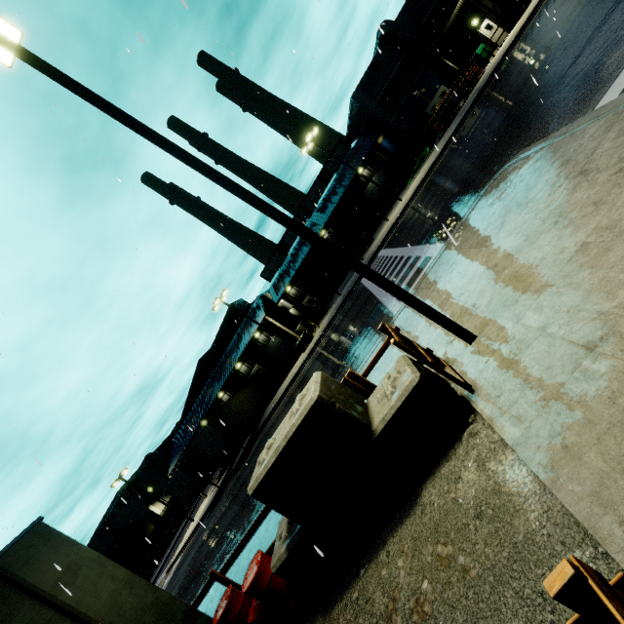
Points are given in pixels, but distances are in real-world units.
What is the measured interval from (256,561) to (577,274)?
257 inches

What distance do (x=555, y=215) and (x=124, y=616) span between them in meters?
10.5

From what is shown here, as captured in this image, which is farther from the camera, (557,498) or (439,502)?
(439,502)

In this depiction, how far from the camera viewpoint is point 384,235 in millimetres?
24734

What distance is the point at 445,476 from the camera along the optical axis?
13.4ft

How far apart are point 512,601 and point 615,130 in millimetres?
6294

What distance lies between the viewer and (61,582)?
19.3 ft

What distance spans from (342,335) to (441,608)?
48.4 ft

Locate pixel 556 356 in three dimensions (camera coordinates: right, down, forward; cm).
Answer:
(264, 48, 337)

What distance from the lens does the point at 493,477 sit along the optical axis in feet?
11.2

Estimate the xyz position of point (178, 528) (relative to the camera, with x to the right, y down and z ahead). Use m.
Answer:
(-24.75, 40.35, 58.03)

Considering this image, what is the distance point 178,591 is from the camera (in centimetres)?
1909

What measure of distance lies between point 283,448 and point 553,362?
3527 millimetres

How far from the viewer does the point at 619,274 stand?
10.6ft

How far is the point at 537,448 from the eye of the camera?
9.73ft

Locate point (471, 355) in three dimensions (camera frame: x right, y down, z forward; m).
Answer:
(2.45, 0.67, 4.80)

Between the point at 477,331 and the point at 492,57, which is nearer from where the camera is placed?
the point at 477,331

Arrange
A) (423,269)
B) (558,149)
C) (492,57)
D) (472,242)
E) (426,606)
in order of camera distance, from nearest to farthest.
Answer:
(426,606) → (558,149) → (472,242) → (423,269) → (492,57)

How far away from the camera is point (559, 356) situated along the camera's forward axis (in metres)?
3.33

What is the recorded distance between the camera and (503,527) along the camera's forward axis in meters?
2.99

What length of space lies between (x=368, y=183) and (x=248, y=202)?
41147mm

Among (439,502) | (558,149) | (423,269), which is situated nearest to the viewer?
(439,502)

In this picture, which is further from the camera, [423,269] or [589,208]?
[423,269]
